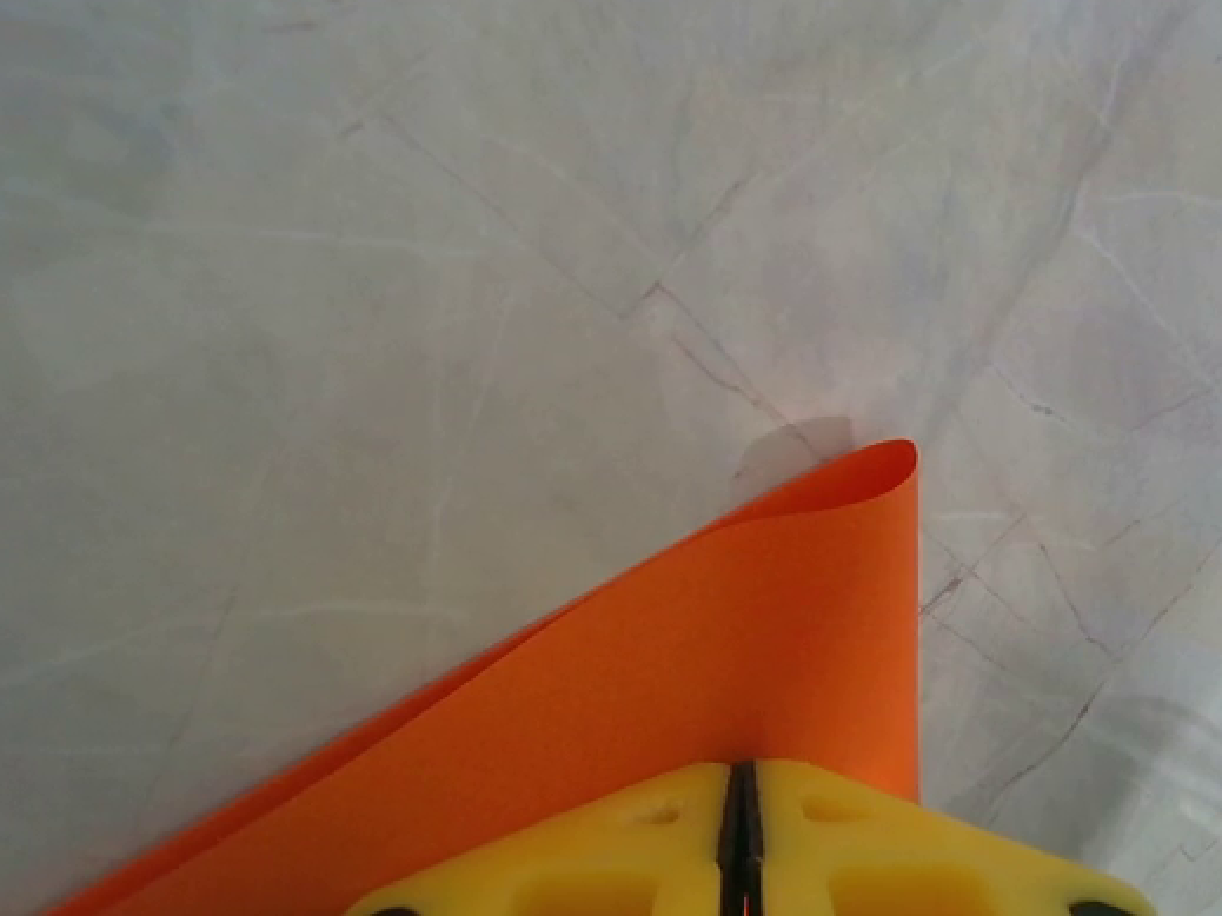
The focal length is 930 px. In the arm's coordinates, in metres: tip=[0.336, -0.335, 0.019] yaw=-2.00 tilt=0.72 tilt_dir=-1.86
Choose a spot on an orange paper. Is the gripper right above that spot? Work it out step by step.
Orange paper: at (756, 641)
Where the gripper would land: (730, 801)
Offset right in the picture ~ 0.002 m
Offset up in the picture ~ 0.018 m
Picture right, in the arm's axes = (cos(yaw), sin(yaw)) = (cos(-2.00), sin(-2.00)) = (-0.416, -0.909)
Picture up, in the arm's axes = (-sin(yaw), cos(yaw)) = (0.909, -0.416)
Move = offset right * picture right + offset up * picture up = 0.002 * (-0.416, -0.909) + 0.018 * (0.909, -0.416) = (0.016, -0.009) m
New position = tip + move = (0.336, -0.335) + (0.016, -0.009) = (0.352, -0.344) m
Distance to move = sqrt(0.016**2 + (-0.009)**2) = 0.018 m
Lined up (within 0.02 m)? 0.018 < 0.02, so yes
